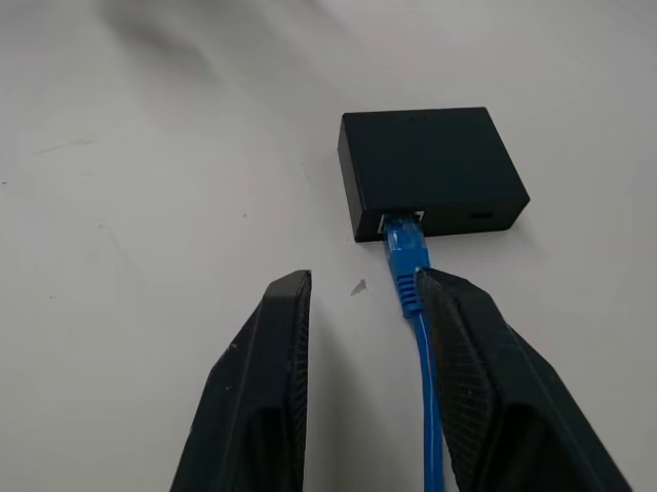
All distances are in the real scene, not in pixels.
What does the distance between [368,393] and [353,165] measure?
0.222 feet

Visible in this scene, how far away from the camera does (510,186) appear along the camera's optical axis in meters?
0.127

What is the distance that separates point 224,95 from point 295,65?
0.037 m

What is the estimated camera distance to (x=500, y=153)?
13.4 cm

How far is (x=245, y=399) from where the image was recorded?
0.196ft

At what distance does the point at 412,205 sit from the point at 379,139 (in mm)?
28

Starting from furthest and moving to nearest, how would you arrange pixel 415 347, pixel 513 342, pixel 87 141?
pixel 87 141 → pixel 415 347 → pixel 513 342

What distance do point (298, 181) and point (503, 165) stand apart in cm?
6.9

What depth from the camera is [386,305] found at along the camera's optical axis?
12.2 cm

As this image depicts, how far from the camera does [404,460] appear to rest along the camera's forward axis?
0.325ft

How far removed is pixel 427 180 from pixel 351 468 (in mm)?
83

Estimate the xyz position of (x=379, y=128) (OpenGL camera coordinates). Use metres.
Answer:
(0.019, 0.040, -0.136)

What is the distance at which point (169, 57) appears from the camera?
0.607 feet

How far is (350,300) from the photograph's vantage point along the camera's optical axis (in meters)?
0.122

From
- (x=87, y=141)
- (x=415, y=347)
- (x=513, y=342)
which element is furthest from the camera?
(x=87, y=141)

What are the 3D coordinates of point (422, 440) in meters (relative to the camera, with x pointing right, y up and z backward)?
(0.025, -0.049, -0.101)

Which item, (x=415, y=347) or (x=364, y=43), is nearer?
(x=415, y=347)

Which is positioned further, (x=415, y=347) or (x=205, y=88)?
(x=205, y=88)

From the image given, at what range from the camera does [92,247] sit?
131 millimetres

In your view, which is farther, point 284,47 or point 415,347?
point 284,47

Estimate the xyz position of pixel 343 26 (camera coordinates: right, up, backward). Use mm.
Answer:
(10, 110, -201)

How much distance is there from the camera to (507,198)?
12.4 centimetres

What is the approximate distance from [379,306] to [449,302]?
47 mm
